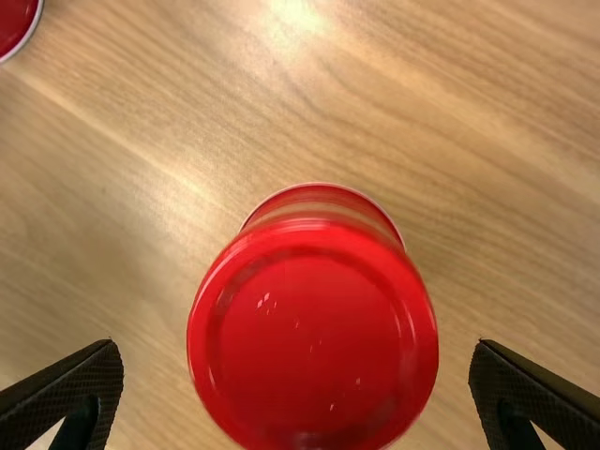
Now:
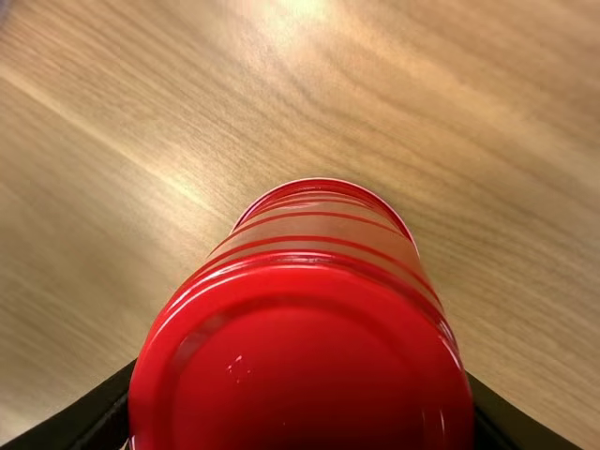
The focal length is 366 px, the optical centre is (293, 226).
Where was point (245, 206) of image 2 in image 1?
[252, 204]
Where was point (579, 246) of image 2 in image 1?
[556, 238]
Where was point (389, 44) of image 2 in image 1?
[382, 57]
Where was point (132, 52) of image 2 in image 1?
[150, 64]
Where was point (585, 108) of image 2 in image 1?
[558, 114]
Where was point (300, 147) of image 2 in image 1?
[302, 150]
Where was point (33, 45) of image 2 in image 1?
[61, 59]
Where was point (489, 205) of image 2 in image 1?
[474, 202]
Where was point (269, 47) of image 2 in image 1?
[274, 60]
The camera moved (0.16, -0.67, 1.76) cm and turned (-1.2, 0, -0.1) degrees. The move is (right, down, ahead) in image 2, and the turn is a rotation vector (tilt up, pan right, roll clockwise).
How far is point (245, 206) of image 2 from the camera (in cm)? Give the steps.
Match in image 1: (252, 204)
Lens distortion: small
Without the rotation = (252, 204) rotated by (1.2, 0, 0.1) degrees = (252, 196)
Disparity in y = 196 − 206 = -10 px
Pixels from centre = 196 − 226 = -30 px
Depth = (focal length × move down − pixels from centre × move ahead) / disparity = (366 × (-0.67) − (-30) × 1.76) / (-10) = (-245.22 − (-52.8)) / (-10) = -192.42 / (-10) = 19.2 cm
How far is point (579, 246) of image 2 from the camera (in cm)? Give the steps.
Match in image 1: (556, 238)
Lens distortion: small
Without the rotation = (556, 238) rotated by (1.2, 0, 0.1) degrees = (556, 231)
Disparity in x = 556 − 579 = -23 px
Pixels from centre = 556 − 293 = 263 px
Depth = (focal length × move right − pixels from centre × move ahead) / disparity = (366 × 0.16 − 263 × 1.76) / (-23) = (58.56 − 462.88) / (-23) = -404.32 / (-23) = 17.6 cm
